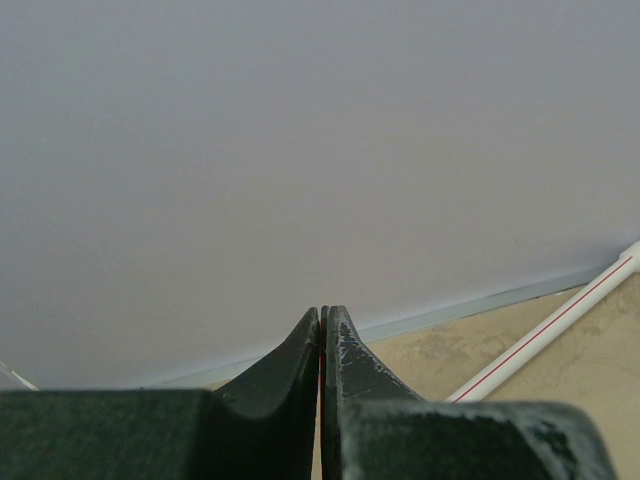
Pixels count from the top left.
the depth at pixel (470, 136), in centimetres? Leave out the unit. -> 44.6
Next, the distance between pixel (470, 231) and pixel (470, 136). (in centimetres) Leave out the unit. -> 13.4
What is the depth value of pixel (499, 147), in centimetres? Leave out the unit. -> 46.0
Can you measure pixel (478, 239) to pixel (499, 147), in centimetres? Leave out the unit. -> 13.1
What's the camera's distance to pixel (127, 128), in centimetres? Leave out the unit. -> 39.5
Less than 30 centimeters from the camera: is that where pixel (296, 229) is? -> No
